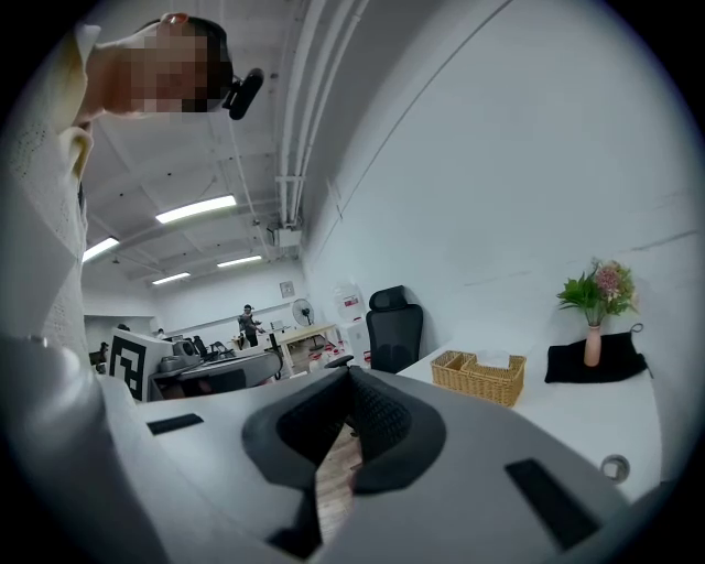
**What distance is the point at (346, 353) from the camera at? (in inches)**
75.7 in

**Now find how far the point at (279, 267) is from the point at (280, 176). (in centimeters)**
359.7 cm

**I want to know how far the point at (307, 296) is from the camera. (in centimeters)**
500.7 cm

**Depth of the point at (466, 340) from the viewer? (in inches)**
30.4 in

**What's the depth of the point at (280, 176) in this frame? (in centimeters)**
163.5 cm

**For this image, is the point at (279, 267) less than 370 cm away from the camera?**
nope

